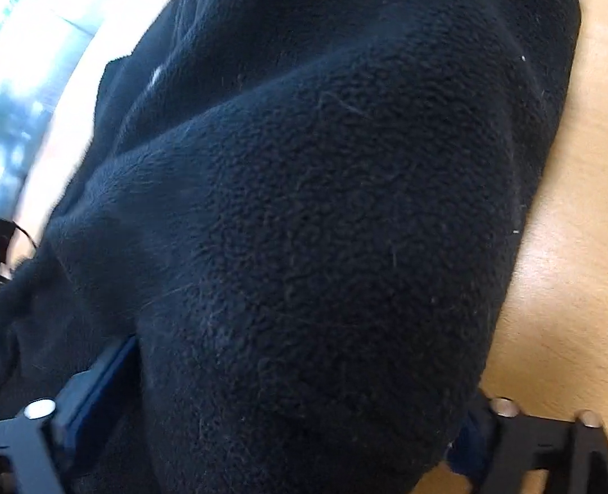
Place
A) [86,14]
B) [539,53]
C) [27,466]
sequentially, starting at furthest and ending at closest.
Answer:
[86,14] → [539,53] → [27,466]

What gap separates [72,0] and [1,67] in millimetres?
507

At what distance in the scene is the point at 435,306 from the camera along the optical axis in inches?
2.71

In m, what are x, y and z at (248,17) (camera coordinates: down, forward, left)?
(-0.076, 0.097, 0.017)

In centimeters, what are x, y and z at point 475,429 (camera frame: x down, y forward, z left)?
(4.4, 6.9, -4.3)

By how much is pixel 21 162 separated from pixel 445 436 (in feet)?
6.89

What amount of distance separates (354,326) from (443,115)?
5.0cm

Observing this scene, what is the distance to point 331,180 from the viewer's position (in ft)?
0.24

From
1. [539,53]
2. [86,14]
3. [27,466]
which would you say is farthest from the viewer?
[86,14]

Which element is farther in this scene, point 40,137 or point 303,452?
point 40,137

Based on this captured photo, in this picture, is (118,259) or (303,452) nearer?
(303,452)

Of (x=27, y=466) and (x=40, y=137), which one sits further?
(x=40, y=137)

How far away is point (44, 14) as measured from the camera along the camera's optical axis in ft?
3.57

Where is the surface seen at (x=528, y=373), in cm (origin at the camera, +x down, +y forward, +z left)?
(4.3, 9.7, -7.8)

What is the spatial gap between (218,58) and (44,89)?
193.7cm

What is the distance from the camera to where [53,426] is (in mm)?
60

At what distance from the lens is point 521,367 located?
0.325ft

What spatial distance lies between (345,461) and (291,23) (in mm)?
126

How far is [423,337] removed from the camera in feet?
0.22

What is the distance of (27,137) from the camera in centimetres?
135.9

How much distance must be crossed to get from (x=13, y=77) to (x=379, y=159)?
199.1cm

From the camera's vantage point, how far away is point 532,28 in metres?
0.09

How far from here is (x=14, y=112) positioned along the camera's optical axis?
1.24 meters
